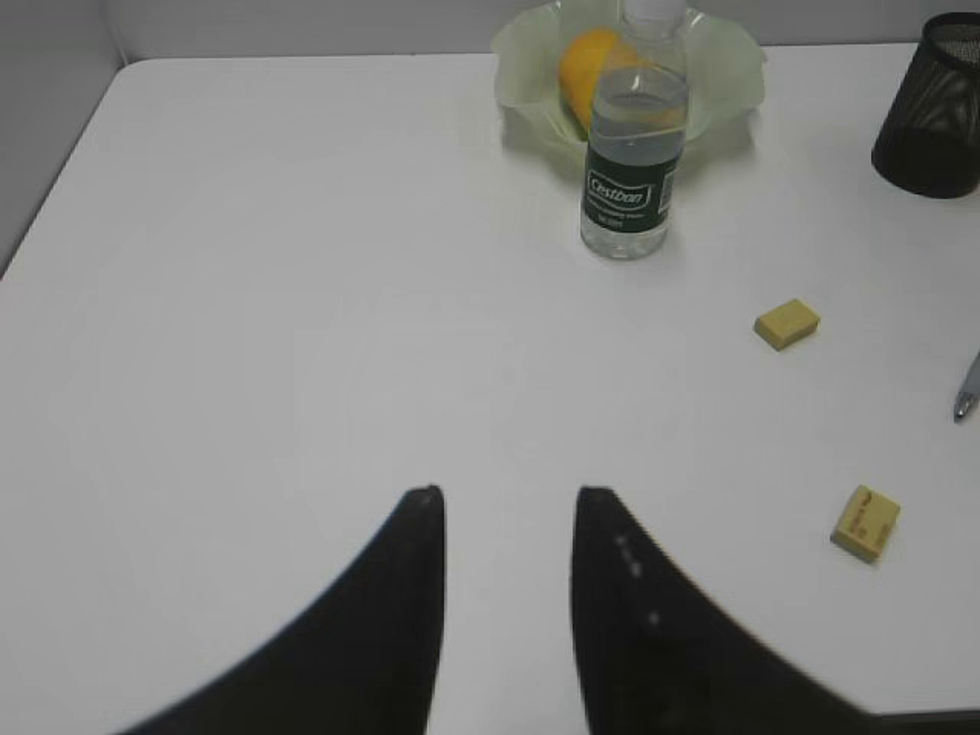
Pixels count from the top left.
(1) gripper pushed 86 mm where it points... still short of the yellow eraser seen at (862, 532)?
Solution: Yes.
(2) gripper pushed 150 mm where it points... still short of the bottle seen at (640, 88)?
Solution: Yes.
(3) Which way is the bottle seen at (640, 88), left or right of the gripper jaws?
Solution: I'm going with right.
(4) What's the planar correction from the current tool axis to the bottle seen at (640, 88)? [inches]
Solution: To line the gripper up with the bottle seen at (640, 88) in its own frame, it should move 3.2 in to the right and 2.1 in up.
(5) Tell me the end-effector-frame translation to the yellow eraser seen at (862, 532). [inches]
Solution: Move the gripper 6.9 in to the right, 5.6 in down and 8.1 in forward.
